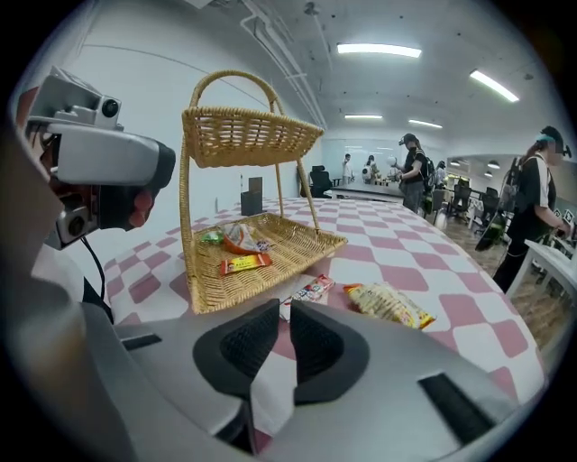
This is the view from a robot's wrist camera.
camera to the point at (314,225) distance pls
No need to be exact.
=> I'd estimate 0.43 metres.
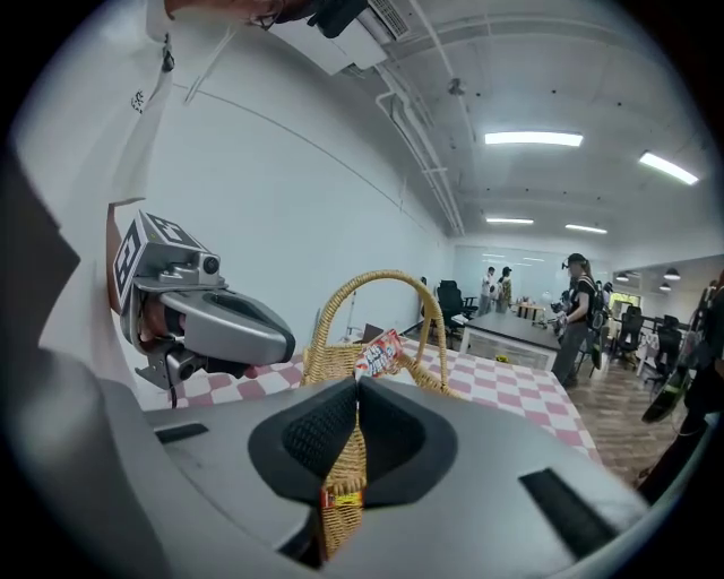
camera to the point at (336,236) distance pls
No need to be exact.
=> I'd estimate 1.49 metres.
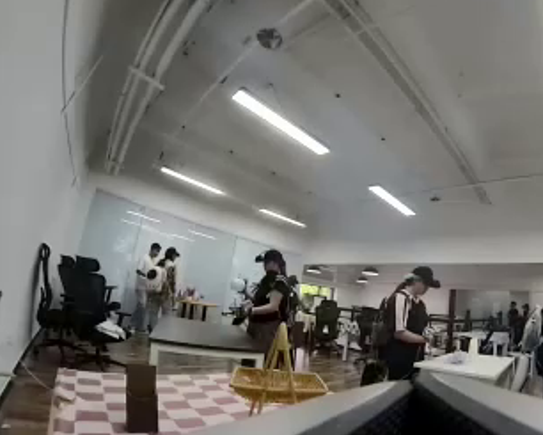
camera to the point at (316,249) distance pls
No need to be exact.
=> I'd estimate 6.86 metres.
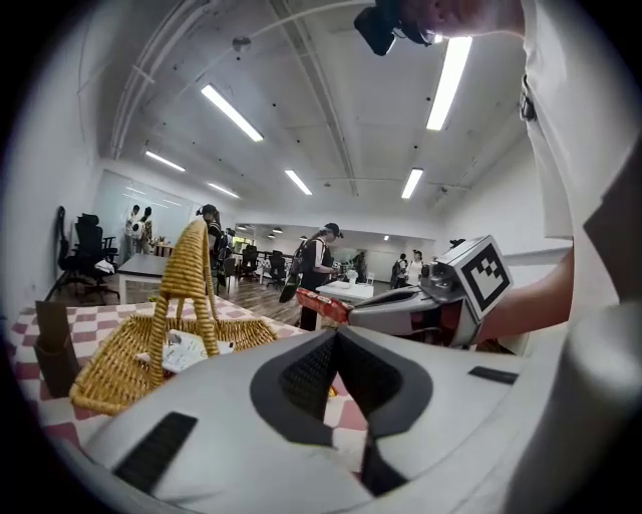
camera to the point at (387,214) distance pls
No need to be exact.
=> I'd estimate 4.61 metres.
